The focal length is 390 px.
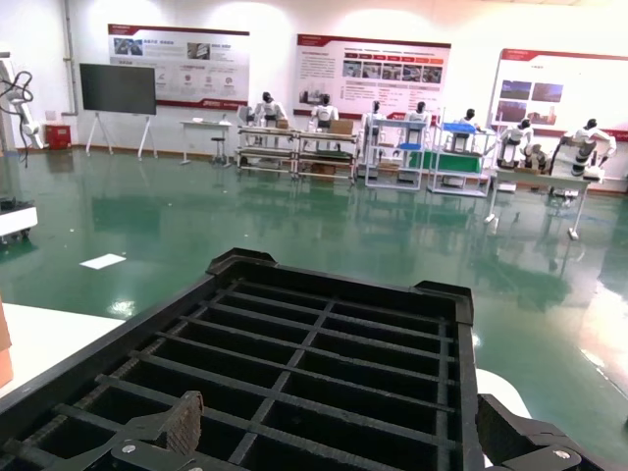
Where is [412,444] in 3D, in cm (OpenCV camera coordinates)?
(7.3, 15.7, 29.0)

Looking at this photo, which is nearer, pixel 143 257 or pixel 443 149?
pixel 143 257

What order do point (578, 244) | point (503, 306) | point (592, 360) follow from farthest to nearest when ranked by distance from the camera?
point (578, 244)
point (503, 306)
point (592, 360)

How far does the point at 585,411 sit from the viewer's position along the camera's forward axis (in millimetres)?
1621

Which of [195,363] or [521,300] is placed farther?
[521,300]

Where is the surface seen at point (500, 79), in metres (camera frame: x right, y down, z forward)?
(2.938, -2.513, 6.057)

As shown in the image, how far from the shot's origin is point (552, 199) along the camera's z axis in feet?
20.12

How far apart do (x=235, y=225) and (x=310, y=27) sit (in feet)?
13.61

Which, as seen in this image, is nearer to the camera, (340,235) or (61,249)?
(61,249)

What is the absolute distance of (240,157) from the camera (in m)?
6.41

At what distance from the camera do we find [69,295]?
7.315 feet

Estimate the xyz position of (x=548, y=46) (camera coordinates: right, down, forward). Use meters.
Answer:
(3.572, -2.948, 5.852)

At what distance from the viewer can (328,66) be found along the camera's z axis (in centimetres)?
635.9

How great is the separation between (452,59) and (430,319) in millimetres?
6673

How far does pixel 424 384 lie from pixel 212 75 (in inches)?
278.64

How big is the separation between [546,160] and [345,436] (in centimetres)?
552.7

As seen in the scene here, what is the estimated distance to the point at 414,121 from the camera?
19.538 feet

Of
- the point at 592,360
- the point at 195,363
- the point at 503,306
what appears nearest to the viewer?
the point at 195,363

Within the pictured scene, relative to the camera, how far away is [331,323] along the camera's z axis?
467mm

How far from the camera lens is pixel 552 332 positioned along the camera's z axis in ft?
7.47

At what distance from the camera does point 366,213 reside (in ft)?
15.50

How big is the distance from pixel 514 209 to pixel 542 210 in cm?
44.6

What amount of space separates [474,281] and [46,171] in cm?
588.8
